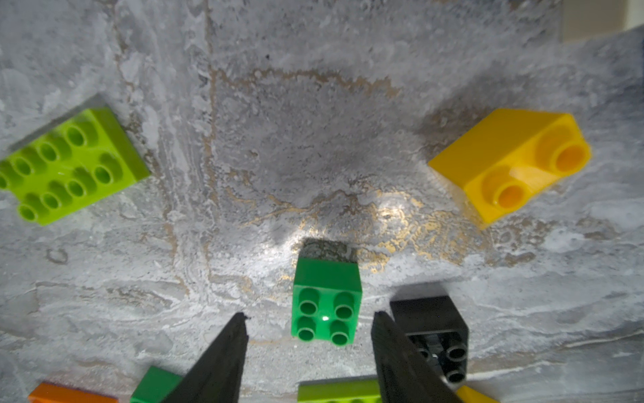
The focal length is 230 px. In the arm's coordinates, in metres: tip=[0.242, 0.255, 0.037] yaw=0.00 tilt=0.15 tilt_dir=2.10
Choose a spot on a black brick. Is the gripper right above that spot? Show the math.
Black brick: pixel (430, 327)
Where the gripper would land: (314, 311)
Error right in the image ~ 0.056 m
Error up in the image ~ -0.012 m
Image right, in the arm's axes = (cos(yaw), sin(yaw)) = (cos(0.00), sin(0.00)) = (1.000, 0.000)
Image up, in the arm's axes = (-sin(yaw), cos(yaw)) = (0.000, 1.000)
Move = error right * image right + error up * image up = 0.056 * (1.000, 0.000) + (-0.012) * (0.000, 1.000) = (0.056, -0.012) m
Target = tip + move = (0.242, 0.255) + (0.056, -0.012) = (0.298, 0.243) m
Length of the move = sqrt(0.056**2 + (-0.012)**2) = 0.057 m
Lined up (within 0.02 m)? 0.057 >= 0.02, so no
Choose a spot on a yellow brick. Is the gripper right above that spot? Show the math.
Yellow brick: pixel (512, 164)
Where the gripper would land: (314, 311)
Error right in the image ~ 0.060 m
Error up in the image ~ 0.066 m
Image right, in the arm's axes = (cos(yaw), sin(yaw)) = (cos(0.00), sin(0.00)) = (1.000, 0.000)
Image up, in the arm's axes = (-sin(yaw), cos(yaw)) = (0.000, 1.000)
Move = error right * image right + error up * image up = 0.060 * (1.000, 0.000) + 0.066 * (0.000, 1.000) = (0.060, 0.066) m
Target = tip + move = (0.242, 0.255) + (0.060, 0.066) = (0.302, 0.321) m
Length of the move = sqrt(0.060**2 + 0.066**2) = 0.089 m
Lined up (within 0.02 m)? 0.089 >= 0.02, so no
